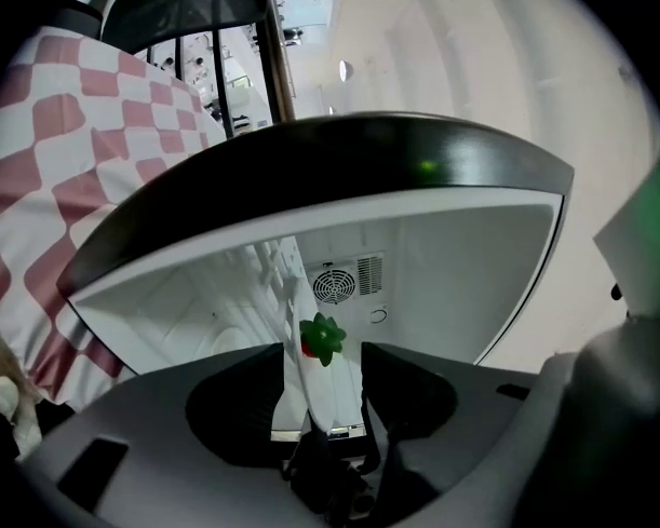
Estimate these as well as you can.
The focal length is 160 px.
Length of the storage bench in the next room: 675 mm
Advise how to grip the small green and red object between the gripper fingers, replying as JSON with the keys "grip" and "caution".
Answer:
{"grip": "close both fingers gently on opposite sides of it", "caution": "avoid squeezing hard, as it may be soft or easily damaged"}
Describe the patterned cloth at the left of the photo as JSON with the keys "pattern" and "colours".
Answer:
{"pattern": "checked", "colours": ["white", "dull red"]}
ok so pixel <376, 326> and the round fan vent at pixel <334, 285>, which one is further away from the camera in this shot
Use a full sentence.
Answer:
Between the round fan vent at pixel <334, 285> and pixel <376, 326>, the one that lies farther from the camera is pixel <376, 326>.
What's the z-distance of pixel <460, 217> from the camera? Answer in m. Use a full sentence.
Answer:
The depth of pixel <460, 217> is 0.132 meters.
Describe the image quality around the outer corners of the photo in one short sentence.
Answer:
The corners are darkened and the view is strongly curved, as with a fisheye lens.
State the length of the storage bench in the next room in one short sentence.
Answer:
The storage bench in the next room is 675 mm long.
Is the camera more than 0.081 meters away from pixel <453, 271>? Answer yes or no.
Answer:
yes
